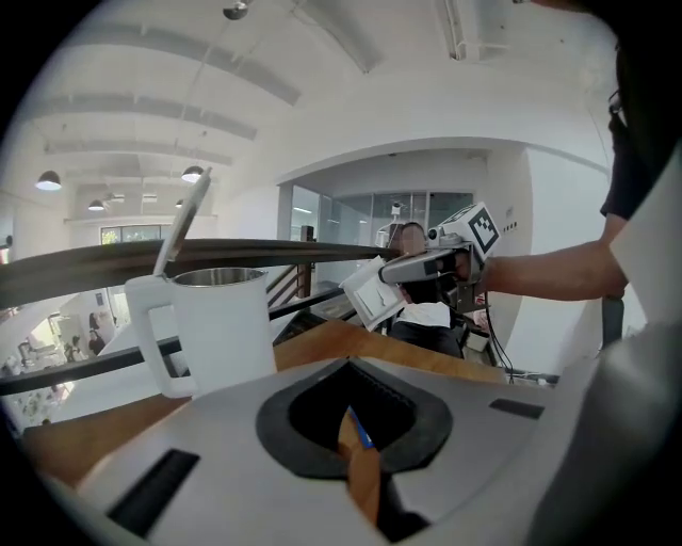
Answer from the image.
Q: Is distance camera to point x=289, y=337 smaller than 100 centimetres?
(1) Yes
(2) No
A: (2)
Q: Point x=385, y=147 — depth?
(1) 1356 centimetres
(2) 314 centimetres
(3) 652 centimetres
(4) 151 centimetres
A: (4)
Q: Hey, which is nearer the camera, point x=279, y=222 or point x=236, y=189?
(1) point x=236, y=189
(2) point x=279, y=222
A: (2)
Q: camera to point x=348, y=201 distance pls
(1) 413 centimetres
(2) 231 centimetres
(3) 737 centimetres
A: (1)
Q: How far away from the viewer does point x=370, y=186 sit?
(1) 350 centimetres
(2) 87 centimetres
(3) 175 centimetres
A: (1)
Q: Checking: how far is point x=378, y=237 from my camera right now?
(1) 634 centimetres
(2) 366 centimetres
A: (2)
